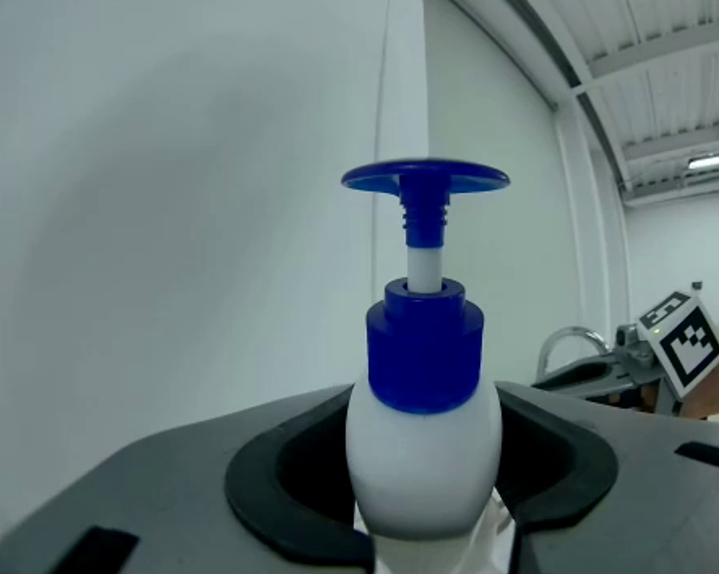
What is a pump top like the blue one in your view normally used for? It is pressed down to dispense liquid, such as soap or lotion.
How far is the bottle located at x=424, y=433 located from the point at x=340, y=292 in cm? 21.3 centimeters
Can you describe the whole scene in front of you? A white bottle with a blue pump top is held between the dark, padded jaws of my gripper. Behind it are plain, pale walls, with a white ribbed ceiling at the upper right. At the right edge there is another piece of equipment carrying a block with black-and-white square markers.
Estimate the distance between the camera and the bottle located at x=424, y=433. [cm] 6.5 centimeters
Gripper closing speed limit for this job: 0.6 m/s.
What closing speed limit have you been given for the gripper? The gripper closing speed limit is 0.6 m/s.
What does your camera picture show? It shows a white pump bottle with a blue top between the gripper's jaws in a pale-walled room.
